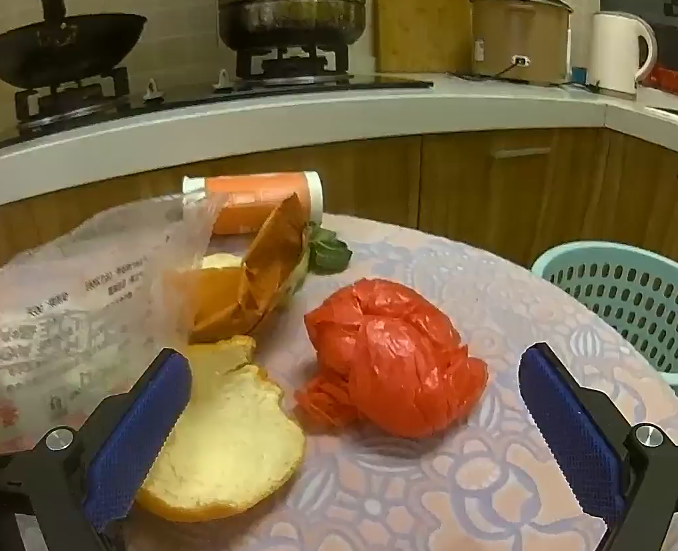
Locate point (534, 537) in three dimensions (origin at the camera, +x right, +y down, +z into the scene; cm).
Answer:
(8.3, 11.7, 13.8)

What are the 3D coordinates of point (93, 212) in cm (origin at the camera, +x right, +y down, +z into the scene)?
(-27.6, -6.4, 39.7)

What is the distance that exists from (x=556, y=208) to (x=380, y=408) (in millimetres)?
708

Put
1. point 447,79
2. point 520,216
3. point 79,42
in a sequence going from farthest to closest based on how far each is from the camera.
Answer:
point 447,79, point 520,216, point 79,42

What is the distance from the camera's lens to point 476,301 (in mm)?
287

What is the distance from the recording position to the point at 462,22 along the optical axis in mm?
1004

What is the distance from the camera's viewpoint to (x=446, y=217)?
611mm

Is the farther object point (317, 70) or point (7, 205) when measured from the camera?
point (317, 70)

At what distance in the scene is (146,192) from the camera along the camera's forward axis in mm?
412

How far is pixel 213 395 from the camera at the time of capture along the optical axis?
7.36 inches

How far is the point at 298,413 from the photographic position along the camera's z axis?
0.208 metres

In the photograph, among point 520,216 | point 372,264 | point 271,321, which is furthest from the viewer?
point 520,216

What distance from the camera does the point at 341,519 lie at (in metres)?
0.156

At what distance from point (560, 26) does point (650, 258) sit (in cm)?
67.7

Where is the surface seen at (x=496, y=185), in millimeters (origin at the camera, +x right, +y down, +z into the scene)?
(256, -144, 622)

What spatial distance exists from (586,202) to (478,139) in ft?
1.217

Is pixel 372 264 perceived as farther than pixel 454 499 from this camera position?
Yes

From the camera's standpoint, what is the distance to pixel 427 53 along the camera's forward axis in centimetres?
101.0

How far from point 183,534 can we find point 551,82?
107.5cm

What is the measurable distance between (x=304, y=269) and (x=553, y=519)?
0.230 meters

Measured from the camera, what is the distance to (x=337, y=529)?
0.151 meters

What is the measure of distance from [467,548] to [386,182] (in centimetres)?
46.5

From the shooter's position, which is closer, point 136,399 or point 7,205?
point 136,399
